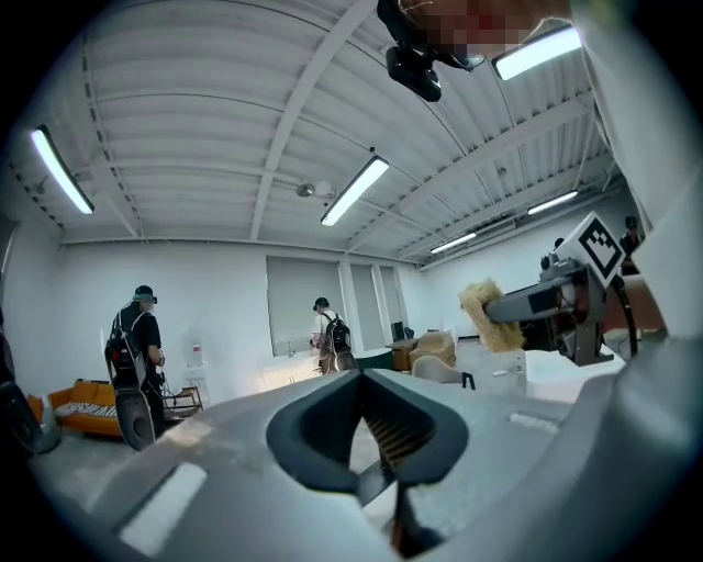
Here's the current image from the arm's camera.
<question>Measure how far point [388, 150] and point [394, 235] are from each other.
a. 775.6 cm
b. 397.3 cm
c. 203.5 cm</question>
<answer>c. 203.5 cm</answer>
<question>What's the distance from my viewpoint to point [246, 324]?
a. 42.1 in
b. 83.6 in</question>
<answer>b. 83.6 in</answer>
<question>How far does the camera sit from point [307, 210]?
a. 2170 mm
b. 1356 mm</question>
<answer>a. 2170 mm</answer>
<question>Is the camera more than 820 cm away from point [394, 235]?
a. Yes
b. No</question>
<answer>b. No</answer>
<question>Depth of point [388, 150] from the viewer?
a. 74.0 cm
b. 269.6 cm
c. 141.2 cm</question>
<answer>c. 141.2 cm</answer>
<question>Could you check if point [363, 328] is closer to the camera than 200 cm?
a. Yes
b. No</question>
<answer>b. No</answer>
